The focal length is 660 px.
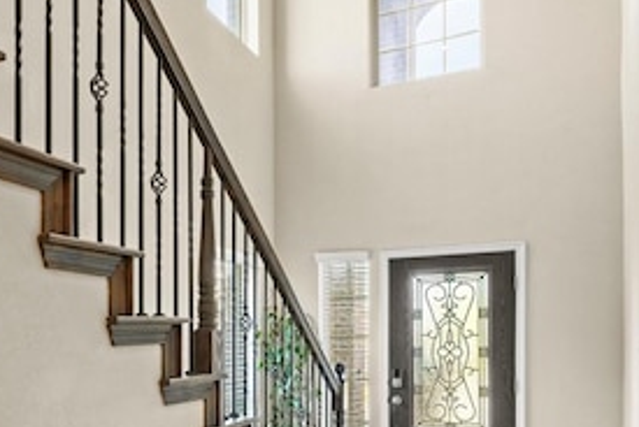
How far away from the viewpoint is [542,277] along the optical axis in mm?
4699

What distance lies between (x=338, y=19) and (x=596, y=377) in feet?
10.8

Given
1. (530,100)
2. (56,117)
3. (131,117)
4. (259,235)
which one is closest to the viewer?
(259,235)

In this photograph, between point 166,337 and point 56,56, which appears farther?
point 56,56

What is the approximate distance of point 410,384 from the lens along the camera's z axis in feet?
16.0

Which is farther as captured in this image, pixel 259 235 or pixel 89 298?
pixel 259 235

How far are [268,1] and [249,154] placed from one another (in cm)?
141

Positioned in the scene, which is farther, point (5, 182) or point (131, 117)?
point (131, 117)

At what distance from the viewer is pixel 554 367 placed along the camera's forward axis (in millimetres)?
4593

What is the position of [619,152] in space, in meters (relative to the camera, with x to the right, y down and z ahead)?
(1.90, -0.36, 4.69)

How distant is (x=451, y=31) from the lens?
5.36 m

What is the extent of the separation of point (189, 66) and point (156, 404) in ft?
9.91

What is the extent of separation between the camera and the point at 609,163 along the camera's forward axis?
471 cm

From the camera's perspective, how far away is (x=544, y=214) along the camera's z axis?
15.7 feet

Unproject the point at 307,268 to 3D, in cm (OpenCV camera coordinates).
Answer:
(-12, 45, 525)

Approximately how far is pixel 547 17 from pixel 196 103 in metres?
3.57

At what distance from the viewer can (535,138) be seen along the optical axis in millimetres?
4880

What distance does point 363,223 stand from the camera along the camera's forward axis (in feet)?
16.9

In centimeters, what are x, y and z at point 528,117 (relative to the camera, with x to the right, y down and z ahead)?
(139, -62, 492)

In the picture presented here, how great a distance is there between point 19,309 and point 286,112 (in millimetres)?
4362

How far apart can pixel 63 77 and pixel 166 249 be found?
1.18 m

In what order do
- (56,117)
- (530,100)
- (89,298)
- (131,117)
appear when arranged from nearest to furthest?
(89,298) → (56,117) → (131,117) → (530,100)

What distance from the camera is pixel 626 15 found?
176 inches
